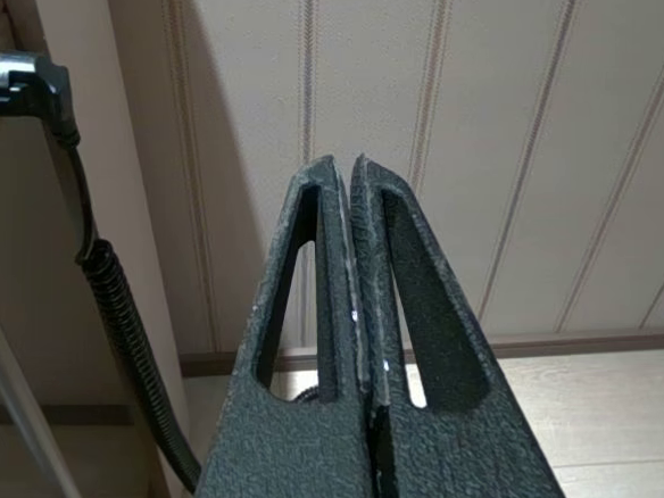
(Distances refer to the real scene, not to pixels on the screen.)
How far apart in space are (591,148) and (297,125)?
1.374 ft

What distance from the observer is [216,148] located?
3.127 ft

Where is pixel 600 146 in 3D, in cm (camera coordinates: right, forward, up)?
(36.9, 104.0, 14.5)

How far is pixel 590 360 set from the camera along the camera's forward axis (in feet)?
5.15

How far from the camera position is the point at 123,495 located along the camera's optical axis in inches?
44.43

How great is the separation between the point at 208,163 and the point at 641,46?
556mm

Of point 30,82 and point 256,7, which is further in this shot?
point 256,7

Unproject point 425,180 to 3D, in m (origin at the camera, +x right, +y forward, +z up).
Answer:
(0.129, 1.049, 0.100)

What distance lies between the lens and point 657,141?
3.426 ft

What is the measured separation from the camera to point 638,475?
1.44 m

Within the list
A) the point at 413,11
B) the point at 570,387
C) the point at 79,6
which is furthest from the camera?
the point at 570,387

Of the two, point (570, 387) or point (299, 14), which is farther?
point (570, 387)

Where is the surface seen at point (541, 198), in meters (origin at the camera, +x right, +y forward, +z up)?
(0.312, 1.129, 0.079)

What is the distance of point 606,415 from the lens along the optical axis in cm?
150.9

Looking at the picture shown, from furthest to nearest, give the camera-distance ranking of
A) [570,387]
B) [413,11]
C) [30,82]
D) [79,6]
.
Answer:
[570,387] > [413,11] > [79,6] > [30,82]

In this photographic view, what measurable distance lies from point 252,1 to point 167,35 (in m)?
0.10

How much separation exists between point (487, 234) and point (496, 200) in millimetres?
85

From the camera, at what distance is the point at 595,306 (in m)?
1.44

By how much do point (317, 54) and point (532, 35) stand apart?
0.819 feet

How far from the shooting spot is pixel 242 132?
0.93 metres

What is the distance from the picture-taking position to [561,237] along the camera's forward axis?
122.1 centimetres

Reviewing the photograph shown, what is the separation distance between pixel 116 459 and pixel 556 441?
82.8 cm

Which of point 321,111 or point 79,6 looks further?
point 321,111
